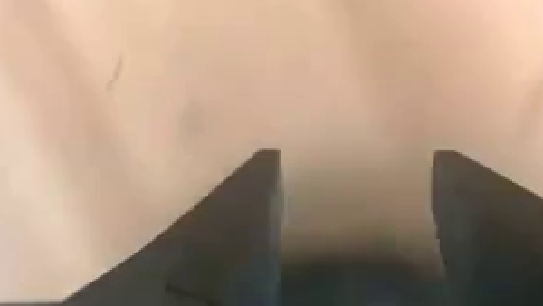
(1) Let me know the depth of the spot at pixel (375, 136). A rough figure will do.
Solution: roughly 20 cm
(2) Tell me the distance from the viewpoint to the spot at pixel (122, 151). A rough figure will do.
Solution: roughly 21 cm
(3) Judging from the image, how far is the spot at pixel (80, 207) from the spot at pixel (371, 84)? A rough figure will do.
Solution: roughly 11 cm
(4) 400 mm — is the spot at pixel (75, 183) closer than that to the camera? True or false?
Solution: true
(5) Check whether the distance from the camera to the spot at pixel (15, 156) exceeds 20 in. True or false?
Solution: false
